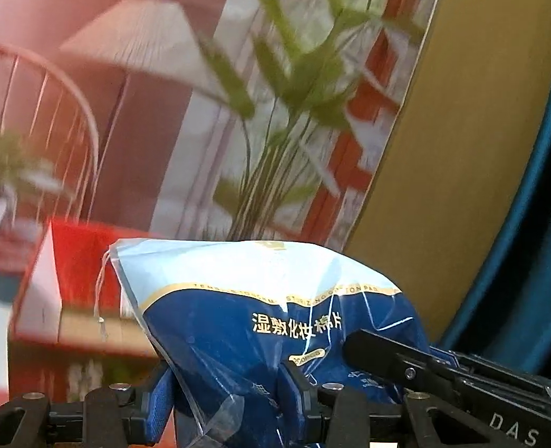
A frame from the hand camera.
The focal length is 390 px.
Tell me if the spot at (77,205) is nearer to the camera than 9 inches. No.
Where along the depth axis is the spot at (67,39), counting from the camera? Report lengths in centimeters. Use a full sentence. The z-distance from the camera to the spot at (67,39) is 45 centimeters.
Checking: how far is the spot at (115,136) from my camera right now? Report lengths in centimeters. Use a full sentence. In camera coordinates, the spot at (115,136) has a depth of 53 centimeters.
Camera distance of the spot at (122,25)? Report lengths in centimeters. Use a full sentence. The estimated depth of the spot at (122,25) from the camera is 47 centimeters.
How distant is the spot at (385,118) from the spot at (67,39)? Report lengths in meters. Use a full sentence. The 3D distance between the spot at (67,39) and the spot at (385,118) comes to 0.54 meters.
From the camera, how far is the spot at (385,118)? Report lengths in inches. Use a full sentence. The z-distance from the camera to the spot at (385,118) is 27 inches.
